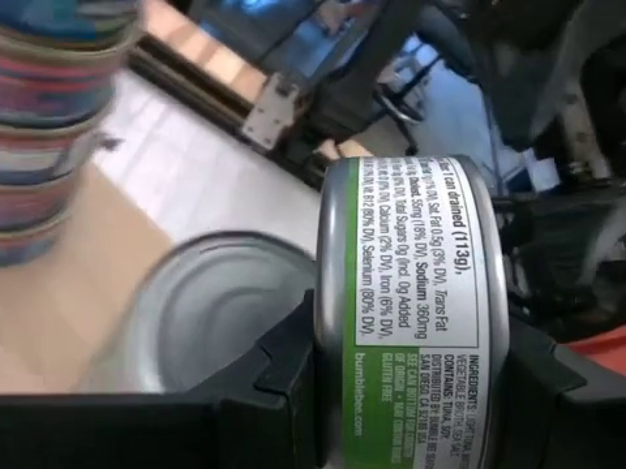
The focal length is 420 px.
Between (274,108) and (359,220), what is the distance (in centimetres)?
63.0

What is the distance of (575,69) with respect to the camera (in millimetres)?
156

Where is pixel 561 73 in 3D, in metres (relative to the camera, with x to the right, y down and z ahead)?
(0.094, -0.061, 0.152)

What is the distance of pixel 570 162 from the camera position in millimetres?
199

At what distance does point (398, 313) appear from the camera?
0.075 meters

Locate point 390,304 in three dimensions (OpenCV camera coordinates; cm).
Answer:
(1.4, 1.3, 7.6)

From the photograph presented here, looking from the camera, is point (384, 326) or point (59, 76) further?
point (59, 76)

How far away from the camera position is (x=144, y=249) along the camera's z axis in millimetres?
313

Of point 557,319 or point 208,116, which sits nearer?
point 208,116

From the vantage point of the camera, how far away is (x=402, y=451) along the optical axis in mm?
77

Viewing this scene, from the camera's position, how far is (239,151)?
0.630 meters

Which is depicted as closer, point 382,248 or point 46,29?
point 382,248

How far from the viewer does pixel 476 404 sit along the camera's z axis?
7.3cm

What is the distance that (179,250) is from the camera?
145 millimetres

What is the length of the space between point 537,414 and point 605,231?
15.5 centimetres

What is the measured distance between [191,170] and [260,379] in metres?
0.534

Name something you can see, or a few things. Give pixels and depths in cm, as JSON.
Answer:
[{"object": "top silver lid", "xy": [209, 327], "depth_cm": 13.6}, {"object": "green-and-white labelled can", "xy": [408, 306], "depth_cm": 7.5}]

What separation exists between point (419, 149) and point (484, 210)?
262.5 cm
